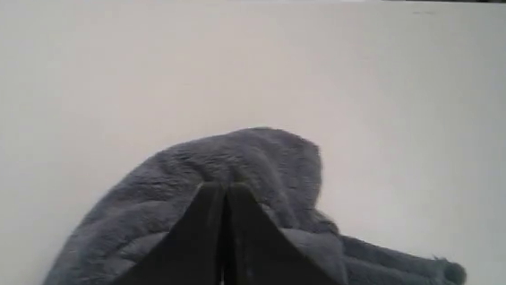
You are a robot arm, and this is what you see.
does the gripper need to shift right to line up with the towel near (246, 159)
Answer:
yes
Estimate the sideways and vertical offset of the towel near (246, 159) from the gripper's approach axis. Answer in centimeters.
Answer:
You'd move 1.8 cm right and 5.3 cm down.
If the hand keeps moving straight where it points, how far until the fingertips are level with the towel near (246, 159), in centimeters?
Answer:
Around 15.4 cm forward.
